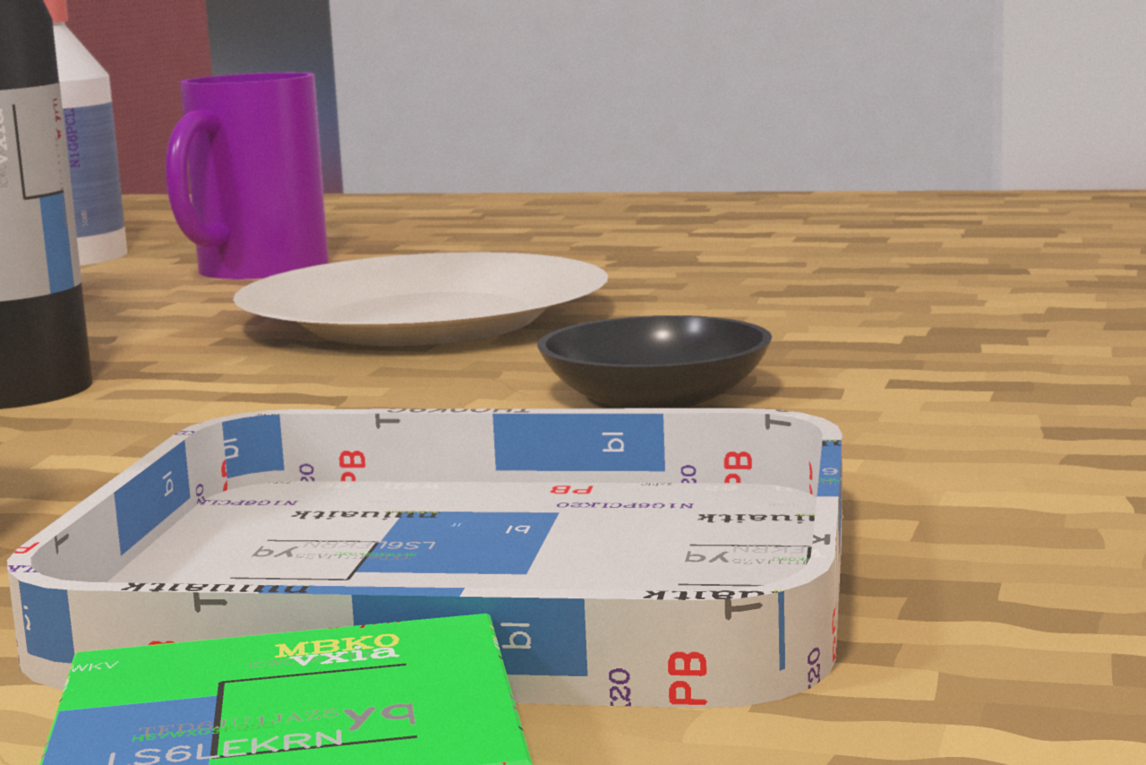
<question>Find the distance between the bowl at pixel column 654, row 348 and the mug at pixel column 249, row 174. Answer in mm. Just the number.</question>
<answer>309</answer>
<question>Is the tray at pixel column 471, row 532 or is the mug at pixel column 249, row 174 the farther one from the camera?</question>
<answer>mug</answer>
<question>distance from camera to the point at column 876, row 323? Answer in mm. Just the number.</question>
<answer>738</answer>
